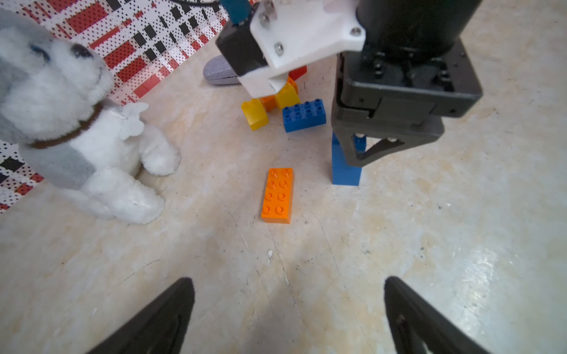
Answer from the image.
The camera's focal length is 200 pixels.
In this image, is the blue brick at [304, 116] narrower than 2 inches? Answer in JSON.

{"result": true}

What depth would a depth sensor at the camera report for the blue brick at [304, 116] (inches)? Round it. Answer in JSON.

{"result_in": 12}

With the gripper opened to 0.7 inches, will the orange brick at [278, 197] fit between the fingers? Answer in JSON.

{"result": false}

